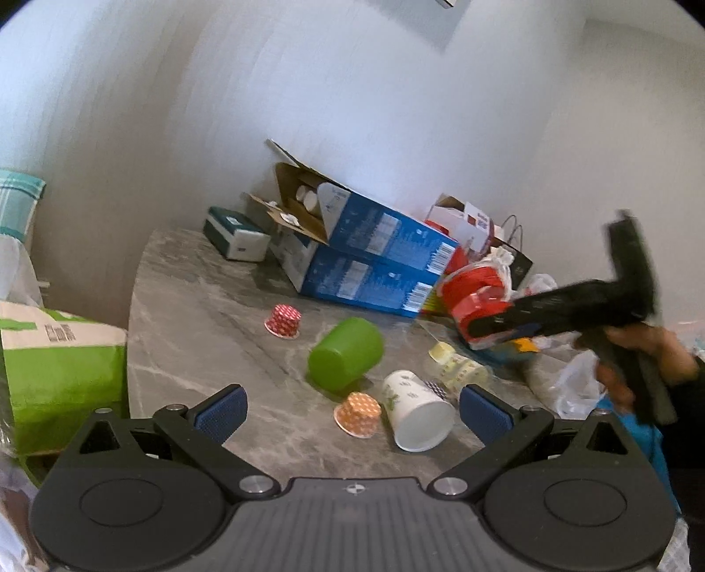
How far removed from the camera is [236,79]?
527mm

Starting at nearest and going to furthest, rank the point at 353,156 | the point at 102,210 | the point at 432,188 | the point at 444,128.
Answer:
1. the point at 102,210
2. the point at 353,156
3. the point at 444,128
4. the point at 432,188

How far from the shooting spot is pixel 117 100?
42.2 cm

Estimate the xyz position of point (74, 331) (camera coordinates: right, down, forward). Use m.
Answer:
(-0.384, 0.029, 0.333)

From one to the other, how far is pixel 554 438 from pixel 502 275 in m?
0.690

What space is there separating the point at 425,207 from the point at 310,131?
1.458 ft

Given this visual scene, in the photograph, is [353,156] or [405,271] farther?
[353,156]

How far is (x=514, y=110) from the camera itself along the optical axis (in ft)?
2.983

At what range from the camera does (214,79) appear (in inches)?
19.86

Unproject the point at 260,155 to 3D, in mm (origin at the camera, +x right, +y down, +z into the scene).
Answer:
(-204, -343, 653)

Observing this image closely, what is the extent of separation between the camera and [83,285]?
22.64 inches

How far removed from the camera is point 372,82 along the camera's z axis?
0.667 meters

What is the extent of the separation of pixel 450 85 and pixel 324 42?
1.328ft

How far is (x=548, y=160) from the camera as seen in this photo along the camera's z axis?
1.029 m

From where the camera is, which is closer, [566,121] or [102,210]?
[102,210]

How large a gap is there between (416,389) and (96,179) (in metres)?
0.709

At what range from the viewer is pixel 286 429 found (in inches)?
11.73

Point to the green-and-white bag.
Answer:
(57,352)
